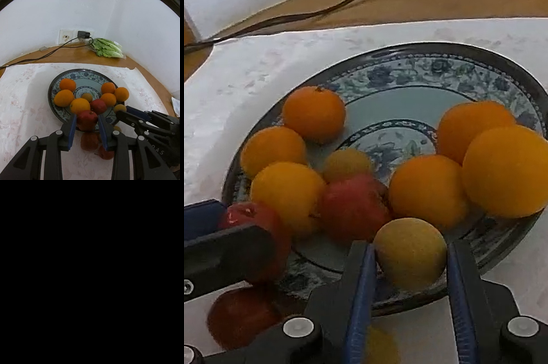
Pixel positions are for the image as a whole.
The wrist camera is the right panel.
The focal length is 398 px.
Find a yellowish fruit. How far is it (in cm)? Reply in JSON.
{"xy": [410, 252], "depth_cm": 11.9}
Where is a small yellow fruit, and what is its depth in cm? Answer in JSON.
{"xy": [346, 162], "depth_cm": 18.5}
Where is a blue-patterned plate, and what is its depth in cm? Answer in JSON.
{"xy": [465, 69], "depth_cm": 23.2}
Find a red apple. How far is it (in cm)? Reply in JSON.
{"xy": [352, 207], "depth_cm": 15.9}
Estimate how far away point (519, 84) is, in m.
0.20
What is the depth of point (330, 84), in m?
0.25
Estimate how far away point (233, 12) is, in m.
0.46
